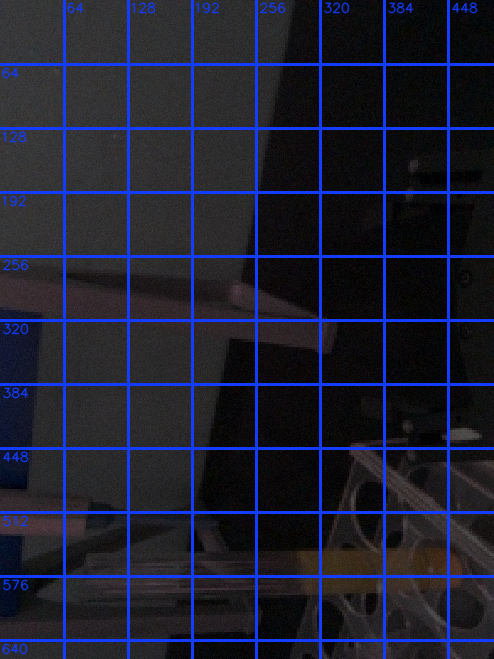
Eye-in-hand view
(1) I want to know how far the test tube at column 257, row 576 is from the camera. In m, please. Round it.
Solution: approx. 0.17 m
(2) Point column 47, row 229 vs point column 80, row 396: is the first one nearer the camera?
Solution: yes
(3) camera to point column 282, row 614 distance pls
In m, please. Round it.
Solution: approx. 0.35 m
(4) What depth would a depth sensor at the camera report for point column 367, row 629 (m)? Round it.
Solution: approx. 0.18 m
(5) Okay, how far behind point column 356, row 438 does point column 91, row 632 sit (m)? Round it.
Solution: approx. 0.05 m
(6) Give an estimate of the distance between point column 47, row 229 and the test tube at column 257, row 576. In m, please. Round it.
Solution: approx. 0.33 m
